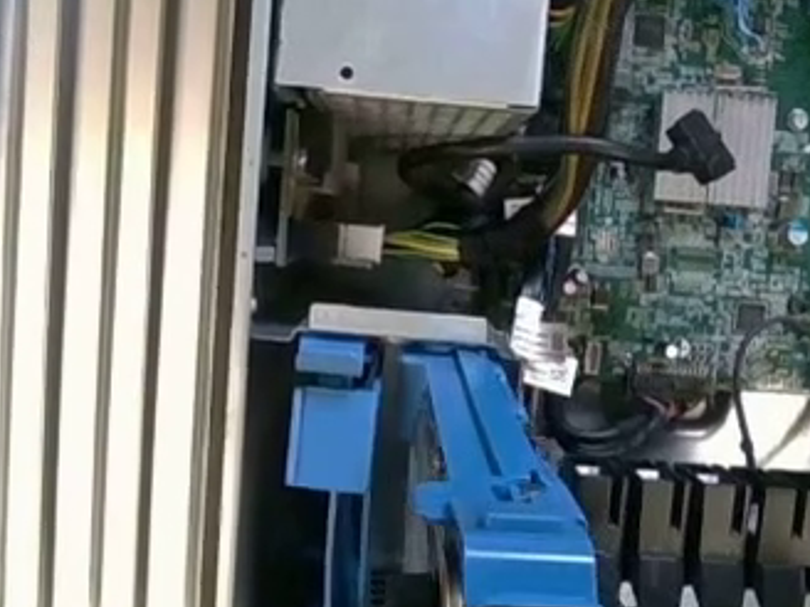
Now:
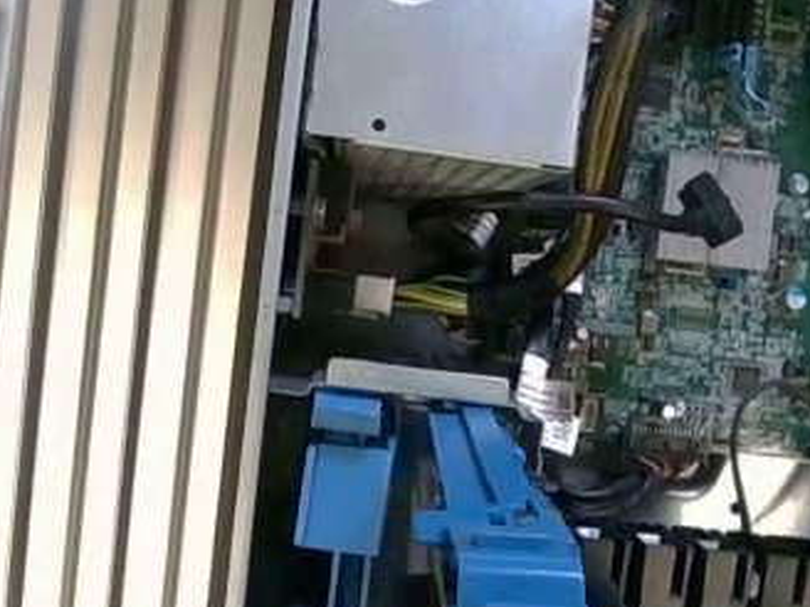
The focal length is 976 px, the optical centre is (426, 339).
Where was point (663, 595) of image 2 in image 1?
[662, 529]
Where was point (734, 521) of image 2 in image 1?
[740, 458]
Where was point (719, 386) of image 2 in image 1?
[724, 324]
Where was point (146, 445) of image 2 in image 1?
[164, 402]
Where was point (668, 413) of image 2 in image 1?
[671, 353]
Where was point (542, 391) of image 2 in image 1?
[536, 333]
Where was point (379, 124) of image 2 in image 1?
[346, 72]
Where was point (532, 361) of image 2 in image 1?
[525, 304]
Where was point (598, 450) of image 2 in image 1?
[604, 392]
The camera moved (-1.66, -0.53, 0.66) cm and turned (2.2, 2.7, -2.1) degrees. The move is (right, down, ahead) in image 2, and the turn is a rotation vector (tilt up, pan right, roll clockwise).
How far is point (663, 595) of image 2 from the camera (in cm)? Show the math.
Match in image 1: (662, 529)
Lens distortion: small
With the camera's turn undone = (662, 529) rotated by (-2.2, -2.7, 2.1) degrees = (608, 574)
Disparity in x = 608 − 663 = -55 px
Pixels from centre = 608 − 426 = 182 px
Depth = (focal length × move right − pixels from centre × move ahead) ÷ disparity = (976 × (-1.66) − 182 × 0.66) ÷ (-55) = (-1620.16 − 120.12) ÷ (-55) = -1740.28 ÷ (-55) = 31.6 cm
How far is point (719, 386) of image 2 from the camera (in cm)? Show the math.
Match in image 1: (724, 324)
Lens distortion: small
With the camera's turn undone = (724, 324) rotated by (-2.2, -2.7, 2.1) degrees = (674, 371)
Disparity in x = 674 − 719 = -45 px
Pixels from centre = 674 − 426 = 248 px
Depth = (focal length × move right − pixels from centre × move ahead) ÷ disparity = (976 × (-1.66) − 248 × 0.66) ÷ (-45) = (-1620.16 − 163.68) ÷ (-45) = -1783.84 ÷ (-45) = 39.6 cm
